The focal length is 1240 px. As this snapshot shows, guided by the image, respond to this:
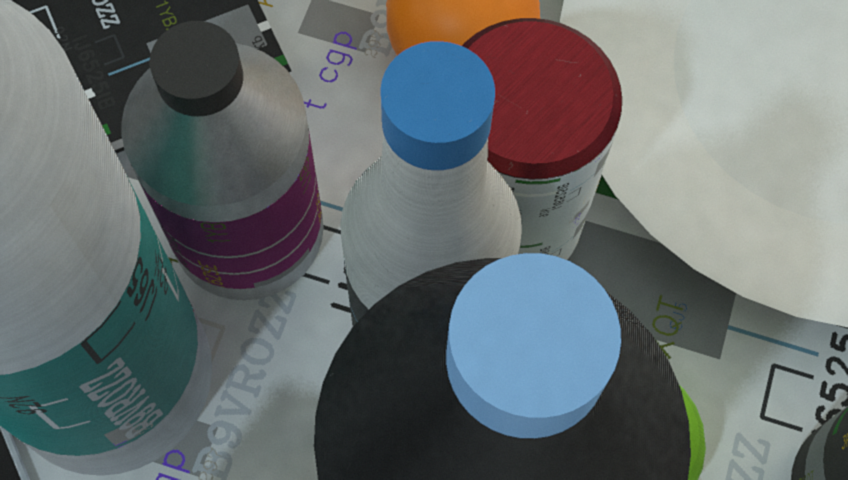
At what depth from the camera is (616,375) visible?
0.811 ft

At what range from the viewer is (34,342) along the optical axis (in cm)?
35.8

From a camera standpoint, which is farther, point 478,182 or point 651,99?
point 651,99

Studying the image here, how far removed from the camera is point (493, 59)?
452 mm

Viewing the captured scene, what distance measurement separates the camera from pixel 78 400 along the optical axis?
0.415m

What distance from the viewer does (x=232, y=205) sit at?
1.477ft

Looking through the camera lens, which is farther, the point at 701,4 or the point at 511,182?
the point at 701,4

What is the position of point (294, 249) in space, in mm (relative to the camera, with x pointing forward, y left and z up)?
(518, 54, -4)

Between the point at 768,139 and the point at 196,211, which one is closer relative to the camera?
the point at 196,211

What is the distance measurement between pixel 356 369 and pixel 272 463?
10.01 inches

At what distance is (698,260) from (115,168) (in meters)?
0.269

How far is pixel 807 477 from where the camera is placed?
1.611ft

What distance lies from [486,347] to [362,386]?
0.062m

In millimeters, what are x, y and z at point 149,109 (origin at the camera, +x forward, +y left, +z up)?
(440, 97, 46)

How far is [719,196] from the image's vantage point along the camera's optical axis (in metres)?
0.558

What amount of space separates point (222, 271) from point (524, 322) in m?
0.312

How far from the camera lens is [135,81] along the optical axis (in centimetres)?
57.1

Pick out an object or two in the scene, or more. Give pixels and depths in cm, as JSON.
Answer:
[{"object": "bottle", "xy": [501, 382], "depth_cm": 21.3}]
